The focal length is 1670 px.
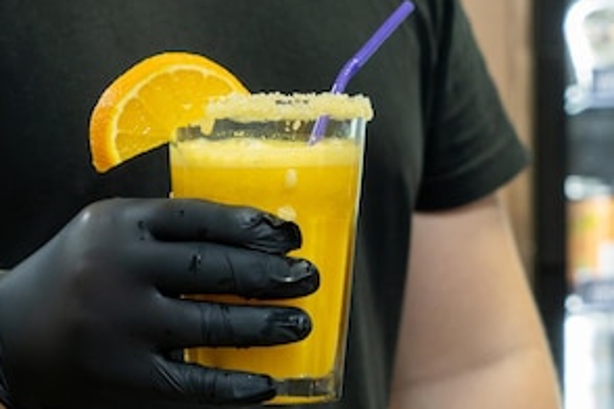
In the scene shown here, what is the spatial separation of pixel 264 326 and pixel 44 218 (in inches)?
14.0

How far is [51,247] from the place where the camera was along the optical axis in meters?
1.09

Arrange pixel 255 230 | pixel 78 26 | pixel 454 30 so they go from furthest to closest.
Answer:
pixel 454 30
pixel 78 26
pixel 255 230

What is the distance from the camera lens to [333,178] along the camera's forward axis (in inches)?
43.4

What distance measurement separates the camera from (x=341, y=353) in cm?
115

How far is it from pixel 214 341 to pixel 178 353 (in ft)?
0.16

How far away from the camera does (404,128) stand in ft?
5.10

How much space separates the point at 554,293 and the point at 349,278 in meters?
1.90

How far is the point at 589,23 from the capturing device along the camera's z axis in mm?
3352

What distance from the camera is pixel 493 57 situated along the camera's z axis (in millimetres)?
3624

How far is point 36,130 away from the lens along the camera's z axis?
52.6 inches

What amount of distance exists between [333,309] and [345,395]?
0.40 meters

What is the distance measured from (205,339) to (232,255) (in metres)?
0.06

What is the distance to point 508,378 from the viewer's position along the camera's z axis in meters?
1.72

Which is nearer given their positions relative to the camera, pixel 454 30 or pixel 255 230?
pixel 255 230

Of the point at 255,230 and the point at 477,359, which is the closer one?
the point at 255,230

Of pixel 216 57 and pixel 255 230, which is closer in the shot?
pixel 255 230

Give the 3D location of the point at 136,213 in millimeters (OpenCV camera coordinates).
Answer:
(-108, 6, 1057)

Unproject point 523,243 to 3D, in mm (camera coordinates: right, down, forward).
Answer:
(421, 75, 3276)

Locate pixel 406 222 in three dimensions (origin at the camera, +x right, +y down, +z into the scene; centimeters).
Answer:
(9, 2, 158)

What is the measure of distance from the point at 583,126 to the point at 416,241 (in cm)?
183

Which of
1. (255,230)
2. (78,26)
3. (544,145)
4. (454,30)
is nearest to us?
(255,230)

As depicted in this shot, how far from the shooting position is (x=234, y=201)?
1086mm
